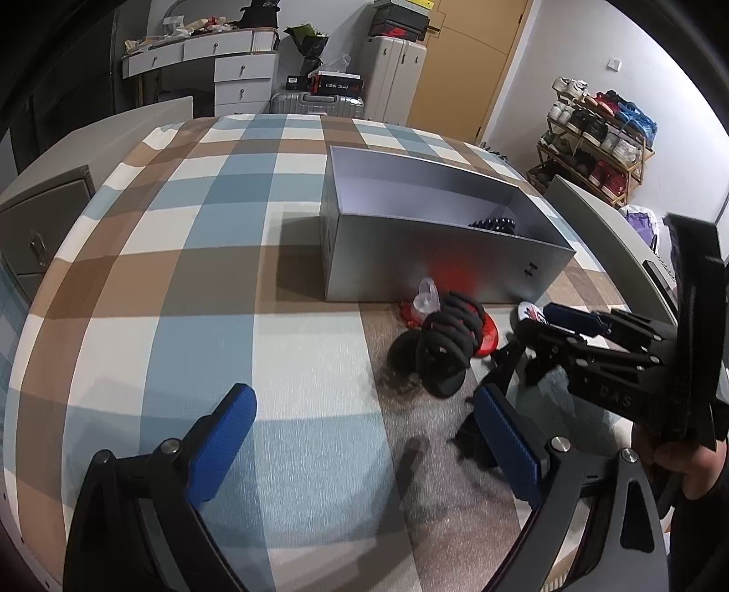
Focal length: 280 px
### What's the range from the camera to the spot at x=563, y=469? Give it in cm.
5.2 centimeters, roughly.

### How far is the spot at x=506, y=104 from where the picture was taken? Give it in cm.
Roughly 167.7 centimeters from the viewpoint.

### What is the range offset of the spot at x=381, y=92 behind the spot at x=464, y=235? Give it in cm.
The spot at x=381, y=92 is 108.6 centimeters farther back.

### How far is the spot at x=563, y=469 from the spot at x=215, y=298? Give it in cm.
approx 18.5 centimeters

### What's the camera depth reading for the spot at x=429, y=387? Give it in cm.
Maybe 14.8 centimeters.

